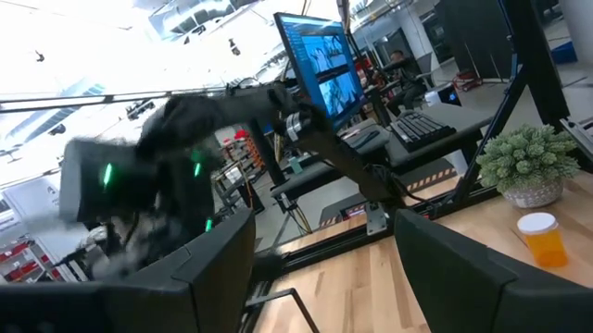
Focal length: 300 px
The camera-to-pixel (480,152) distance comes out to 23.5 inches.
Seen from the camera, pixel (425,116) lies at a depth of 46.8 inches.
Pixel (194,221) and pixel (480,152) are 22.2 inches apart.
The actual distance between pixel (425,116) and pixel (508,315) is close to 49.1 inches.
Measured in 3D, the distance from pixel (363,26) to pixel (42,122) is 183.0 inches.
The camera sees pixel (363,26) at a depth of 183.2 inches.
